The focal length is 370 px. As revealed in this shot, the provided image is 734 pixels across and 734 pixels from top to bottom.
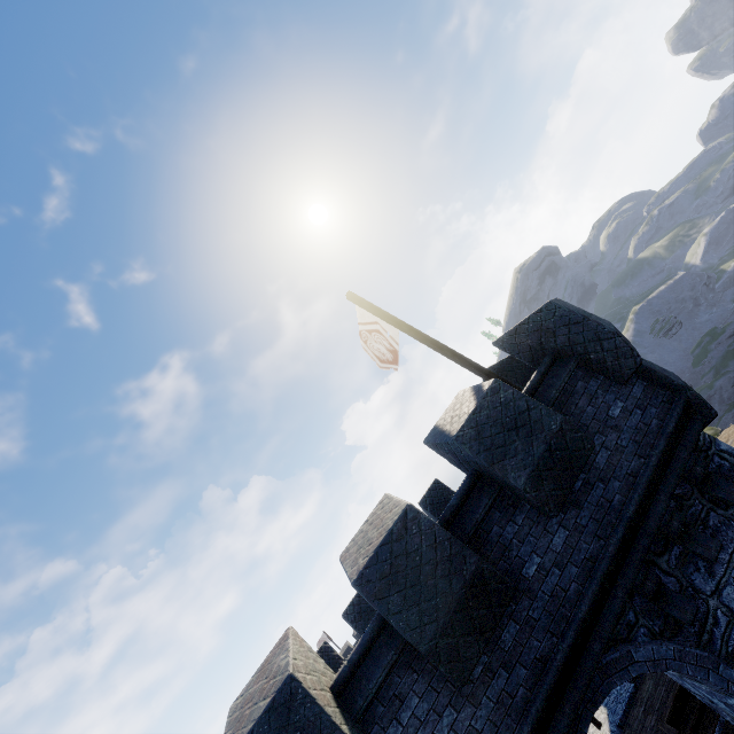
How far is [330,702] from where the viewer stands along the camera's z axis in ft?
15.4

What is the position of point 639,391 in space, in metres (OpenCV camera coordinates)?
(4.67, 0.42, 6.29)

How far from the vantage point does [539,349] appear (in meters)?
6.93

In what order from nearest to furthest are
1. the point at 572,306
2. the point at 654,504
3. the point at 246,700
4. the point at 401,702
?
1. the point at 401,702
2. the point at 246,700
3. the point at 654,504
4. the point at 572,306

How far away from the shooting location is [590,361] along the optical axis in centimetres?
655

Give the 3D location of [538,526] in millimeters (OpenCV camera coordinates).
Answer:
(2582, 2410, 5527)

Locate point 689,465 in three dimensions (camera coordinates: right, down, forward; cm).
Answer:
(509, 155, 579)

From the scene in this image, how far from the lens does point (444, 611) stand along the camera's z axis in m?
4.74

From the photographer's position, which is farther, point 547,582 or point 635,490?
point 635,490

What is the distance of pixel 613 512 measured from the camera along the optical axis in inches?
217

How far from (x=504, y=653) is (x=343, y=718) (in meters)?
2.22

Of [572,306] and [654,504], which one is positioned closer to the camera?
[654,504]

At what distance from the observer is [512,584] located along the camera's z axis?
5012 millimetres

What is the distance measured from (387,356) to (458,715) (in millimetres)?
7662

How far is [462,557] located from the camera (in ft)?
16.4

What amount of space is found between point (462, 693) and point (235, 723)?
305cm

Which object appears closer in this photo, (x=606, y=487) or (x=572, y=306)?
(x=606, y=487)

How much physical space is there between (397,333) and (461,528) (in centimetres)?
498

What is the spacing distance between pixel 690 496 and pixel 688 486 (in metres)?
0.14

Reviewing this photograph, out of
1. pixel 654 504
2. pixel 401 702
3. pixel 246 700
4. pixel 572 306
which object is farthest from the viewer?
pixel 572 306

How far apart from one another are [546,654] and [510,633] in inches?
18.5

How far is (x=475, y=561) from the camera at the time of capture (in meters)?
4.96

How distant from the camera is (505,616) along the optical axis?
16.6 feet
